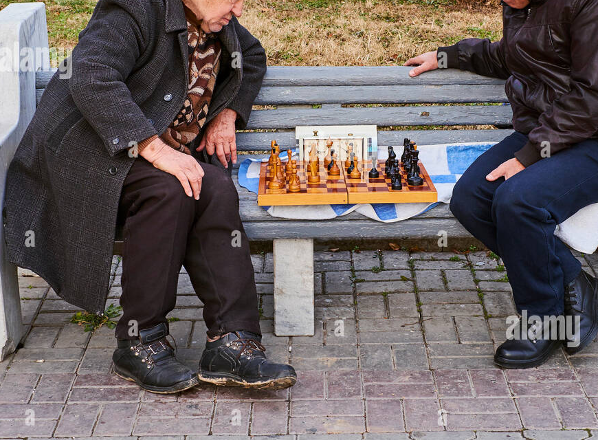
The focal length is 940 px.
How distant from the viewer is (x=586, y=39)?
3555 mm

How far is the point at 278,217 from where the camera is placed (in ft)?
12.5

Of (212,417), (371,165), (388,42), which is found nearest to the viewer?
(212,417)

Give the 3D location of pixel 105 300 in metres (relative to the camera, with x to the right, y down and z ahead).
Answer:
(-0.75, 0.31, 3.71)

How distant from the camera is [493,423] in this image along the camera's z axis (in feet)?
11.1

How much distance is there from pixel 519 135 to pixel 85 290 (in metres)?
1.95

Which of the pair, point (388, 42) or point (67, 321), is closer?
point (67, 321)

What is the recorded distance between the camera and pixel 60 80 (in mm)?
3825

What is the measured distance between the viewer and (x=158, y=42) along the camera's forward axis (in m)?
3.72

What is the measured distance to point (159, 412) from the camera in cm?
351

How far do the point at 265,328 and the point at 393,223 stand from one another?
756 mm

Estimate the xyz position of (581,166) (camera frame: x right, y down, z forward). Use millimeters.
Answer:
(1119, -210, 3670)

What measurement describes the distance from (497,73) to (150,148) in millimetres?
1710

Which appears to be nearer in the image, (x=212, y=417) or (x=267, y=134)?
(x=212, y=417)

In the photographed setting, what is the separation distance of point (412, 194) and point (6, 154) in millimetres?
1659

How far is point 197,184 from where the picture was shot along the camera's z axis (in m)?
3.57

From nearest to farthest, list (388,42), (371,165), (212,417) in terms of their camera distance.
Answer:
1. (212,417)
2. (371,165)
3. (388,42)

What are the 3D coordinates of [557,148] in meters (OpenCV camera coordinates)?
(1.04, -0.29, 3.73)

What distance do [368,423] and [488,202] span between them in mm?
1025

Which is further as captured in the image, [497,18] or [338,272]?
[497,18]

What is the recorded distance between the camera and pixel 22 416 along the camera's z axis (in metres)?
3.50

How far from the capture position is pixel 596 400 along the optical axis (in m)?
3.49

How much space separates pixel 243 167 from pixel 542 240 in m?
1.37
